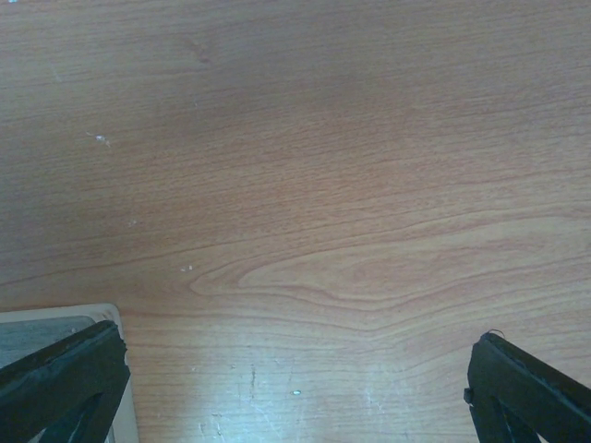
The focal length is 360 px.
Using depth, how far is the point at (x=437, y=290) from the point at (x=551, y=103)? -> approx. 11.1 cm
What's the z-distance of the point at (x=534, y=309) from the camera? -> approx. 18.8 cm
Checking: how far is the point at (x=151, y=65) from my camera right now? -> approx. 18.6 cm
i need the depth for the point at (x=533, y=245) -> approx. 18.6 cm
Need depth of the point at (x=551, y=103) from the camera. -> approx. 18.1 cm
Tell me the distance between the point at (x=151, y=65) and the point at (x=534, y=309). -> approx. 23.7 cm
